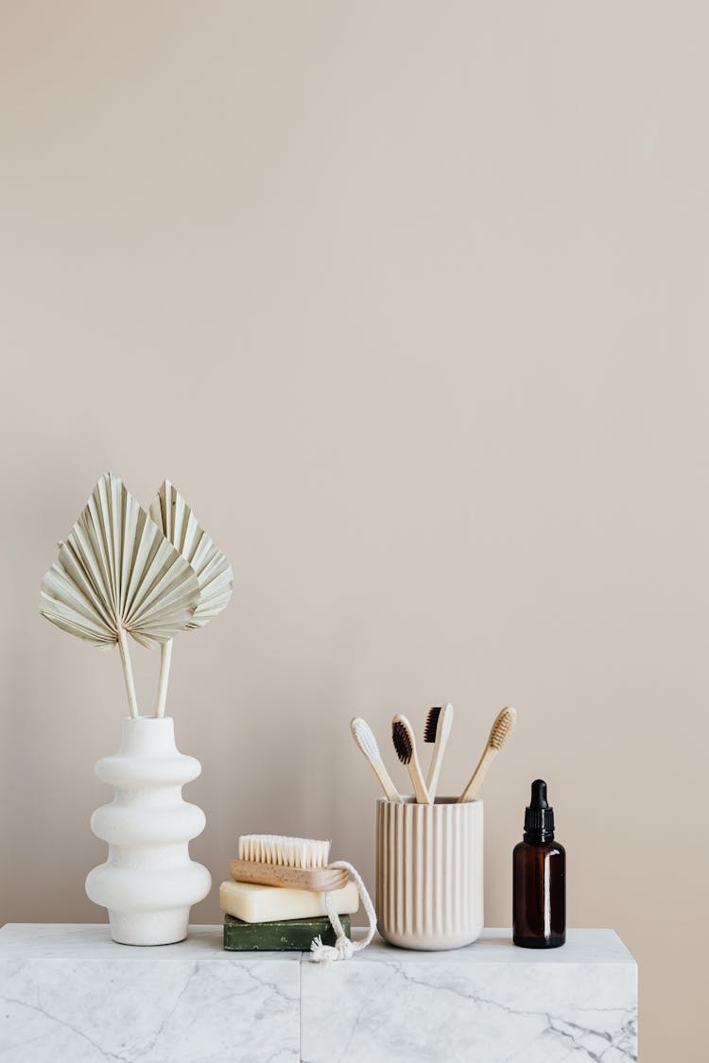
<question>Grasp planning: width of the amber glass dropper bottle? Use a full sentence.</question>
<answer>The span of the amber glass dropper bottle from edge to edge is 3.7 cm.</answer>
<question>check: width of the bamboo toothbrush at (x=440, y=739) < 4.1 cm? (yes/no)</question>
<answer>yes</answer>
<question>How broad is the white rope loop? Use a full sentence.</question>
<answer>A grasp on the white rope loop requires a jaw opening of about 3.4 cm.</answer>
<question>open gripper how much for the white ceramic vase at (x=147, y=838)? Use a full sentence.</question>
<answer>To grasp the white ceramic vase at (x=147, y=838), the gripper must open about 7.5 cm.</answer>
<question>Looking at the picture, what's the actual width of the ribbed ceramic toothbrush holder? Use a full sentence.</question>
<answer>The real width of the ribbed ceramic toothbrush holder is roughly 7.5 cm.</answer>
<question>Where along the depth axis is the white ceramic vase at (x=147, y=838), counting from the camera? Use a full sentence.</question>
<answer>Looking through the camera, the white ceramic vase at (x=147, y=838) is about 116.4 cm away.</answer>
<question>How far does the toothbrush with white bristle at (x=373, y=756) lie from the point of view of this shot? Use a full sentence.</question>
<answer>The toothbrush with white bristle at (x=373, y=756) has a depth from the camera of 119.4 cm.</answer>
